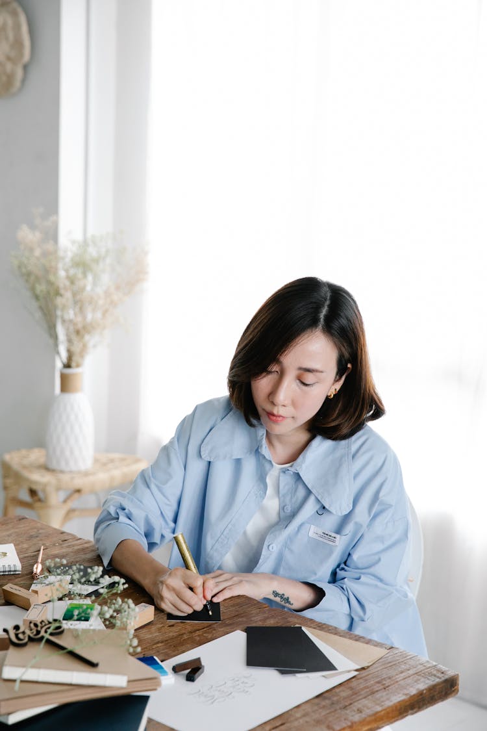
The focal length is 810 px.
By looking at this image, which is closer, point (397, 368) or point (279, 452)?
point (279, 452)

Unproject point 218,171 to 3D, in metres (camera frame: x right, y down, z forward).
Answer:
(-0.10, -0.74, 3.12)

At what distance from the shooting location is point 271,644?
1233 millimetres

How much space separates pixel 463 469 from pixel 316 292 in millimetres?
1150

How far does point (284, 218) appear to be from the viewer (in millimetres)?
2912

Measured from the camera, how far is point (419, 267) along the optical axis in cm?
257

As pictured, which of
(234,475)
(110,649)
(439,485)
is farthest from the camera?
(439,485)

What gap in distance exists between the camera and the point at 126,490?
359 centimetres

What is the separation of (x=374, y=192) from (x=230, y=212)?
0.65 metres

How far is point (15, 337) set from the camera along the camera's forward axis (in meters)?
3.64

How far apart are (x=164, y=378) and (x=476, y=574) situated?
4.85 ft

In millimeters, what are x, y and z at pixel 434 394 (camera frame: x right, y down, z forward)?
(608, 93, 2584)

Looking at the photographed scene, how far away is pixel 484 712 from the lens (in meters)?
2.55

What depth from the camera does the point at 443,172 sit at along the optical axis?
2.49m

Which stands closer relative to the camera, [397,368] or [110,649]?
[110,649]

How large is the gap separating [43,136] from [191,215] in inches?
29.9

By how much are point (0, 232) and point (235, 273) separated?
4.04 ft

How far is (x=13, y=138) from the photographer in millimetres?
3525

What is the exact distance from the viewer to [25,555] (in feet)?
5.19

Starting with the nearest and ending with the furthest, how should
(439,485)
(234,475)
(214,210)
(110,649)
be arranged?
(110,649) < (234,475) < (439,485) < (214,210)

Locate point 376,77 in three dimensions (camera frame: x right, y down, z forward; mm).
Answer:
(426, -918, 2596)

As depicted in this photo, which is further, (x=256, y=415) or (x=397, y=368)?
(x=397, y=368)

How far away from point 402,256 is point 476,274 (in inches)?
10.2
